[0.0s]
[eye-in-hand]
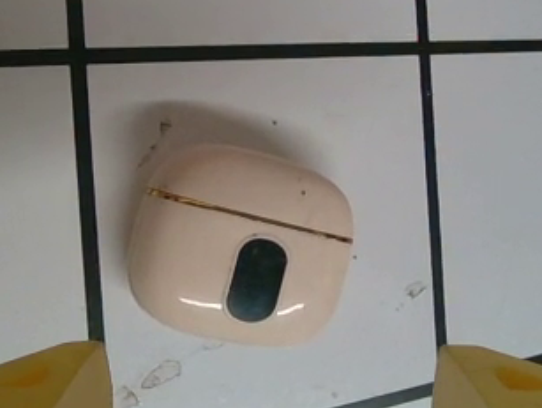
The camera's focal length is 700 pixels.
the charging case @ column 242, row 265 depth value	15.9 cm
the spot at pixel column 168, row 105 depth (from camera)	17.3 cm
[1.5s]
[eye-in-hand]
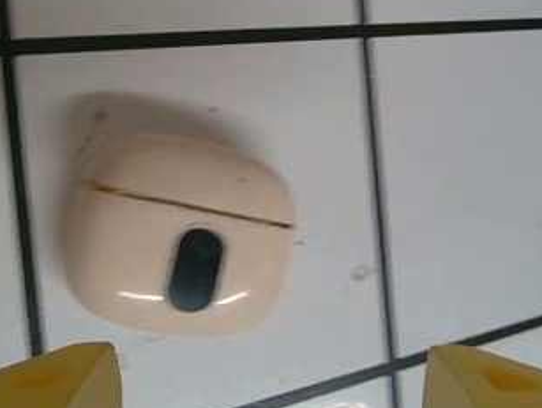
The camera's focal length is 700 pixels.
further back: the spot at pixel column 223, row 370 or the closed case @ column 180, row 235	the spot at pixel column 223, row 370
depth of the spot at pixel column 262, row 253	16.7 cm
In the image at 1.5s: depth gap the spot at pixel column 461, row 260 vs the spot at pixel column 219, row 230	6.4 cm
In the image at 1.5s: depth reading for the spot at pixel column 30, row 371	8.2 cm
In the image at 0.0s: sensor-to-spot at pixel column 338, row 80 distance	19.1 cm
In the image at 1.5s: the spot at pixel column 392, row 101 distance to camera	20.8 cm
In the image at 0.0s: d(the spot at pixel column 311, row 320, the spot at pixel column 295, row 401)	3.5 cm
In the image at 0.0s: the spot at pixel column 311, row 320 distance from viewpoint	17.1 cm
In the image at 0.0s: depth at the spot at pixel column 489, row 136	21.4 cm
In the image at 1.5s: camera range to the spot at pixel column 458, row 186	22.2 cm
